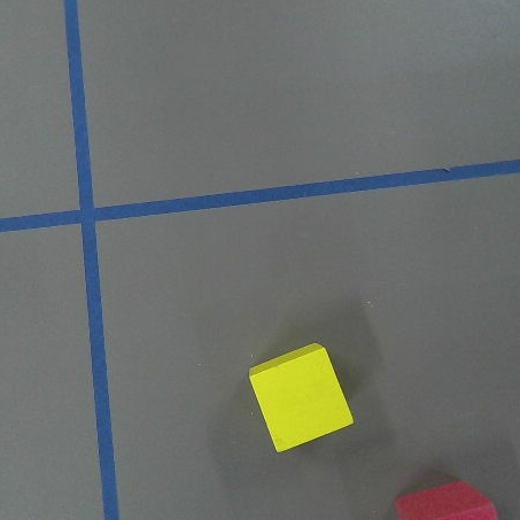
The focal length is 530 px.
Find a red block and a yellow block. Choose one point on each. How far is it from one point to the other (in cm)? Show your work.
Red block: at (451, 502), depth ≈ 34.3 cm
Yellow block: at (303, 405), depth ≈ 32.7 cm
Difference across the image ≈ 11.8 cm
Depth difference = 34.3 − 32.7 = 1.6 cm
Straight-line distance = √(difference across the image² + depth difference²) = √(11.8² + 1.6²) = 11.9 cm
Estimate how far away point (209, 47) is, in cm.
40.3
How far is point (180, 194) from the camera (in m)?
0.391
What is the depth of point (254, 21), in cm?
40.6
